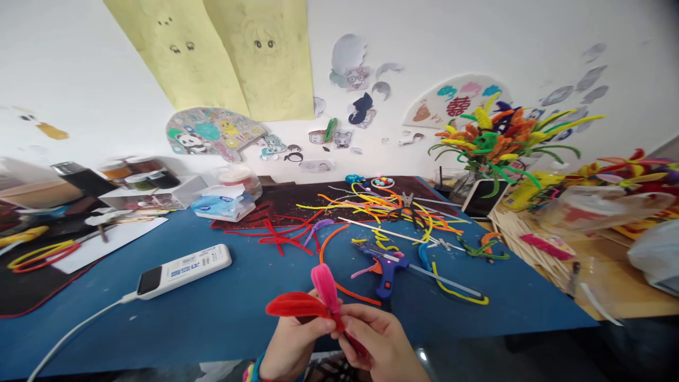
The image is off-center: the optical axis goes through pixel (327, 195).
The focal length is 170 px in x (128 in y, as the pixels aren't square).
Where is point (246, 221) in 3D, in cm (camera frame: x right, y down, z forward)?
(-23.3, 9.9, 48.4)

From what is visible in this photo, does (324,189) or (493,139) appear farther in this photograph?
(324,189)

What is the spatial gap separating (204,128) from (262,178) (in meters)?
0.271

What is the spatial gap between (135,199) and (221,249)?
1.903 ft

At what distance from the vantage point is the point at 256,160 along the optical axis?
2.065 ft

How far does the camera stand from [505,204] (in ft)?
1.932

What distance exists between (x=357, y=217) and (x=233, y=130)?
1.747ft

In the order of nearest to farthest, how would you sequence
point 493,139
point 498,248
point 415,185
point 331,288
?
point 331,288 → point 493,139 → point 498,248 → point 415,185

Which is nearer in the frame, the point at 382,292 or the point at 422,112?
the point at 382,292

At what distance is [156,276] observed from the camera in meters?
0.326

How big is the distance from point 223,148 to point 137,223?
1.343 feet

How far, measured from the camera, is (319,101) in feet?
1.614

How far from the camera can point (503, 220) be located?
505 mm

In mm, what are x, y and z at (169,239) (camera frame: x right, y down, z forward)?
(-407, 150, 433)

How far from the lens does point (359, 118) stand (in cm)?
53.7

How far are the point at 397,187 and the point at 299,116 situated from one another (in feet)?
1.512

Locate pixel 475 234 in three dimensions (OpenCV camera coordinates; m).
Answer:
(0.378, 0.132, 0.426)

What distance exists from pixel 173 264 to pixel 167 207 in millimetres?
392

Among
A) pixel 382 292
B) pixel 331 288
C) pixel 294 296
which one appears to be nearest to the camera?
pixel 294 296

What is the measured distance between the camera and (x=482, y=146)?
14.94 inches

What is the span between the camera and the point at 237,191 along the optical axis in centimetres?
47.9

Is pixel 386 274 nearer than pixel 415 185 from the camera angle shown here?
Yes

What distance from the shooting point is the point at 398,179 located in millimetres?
687
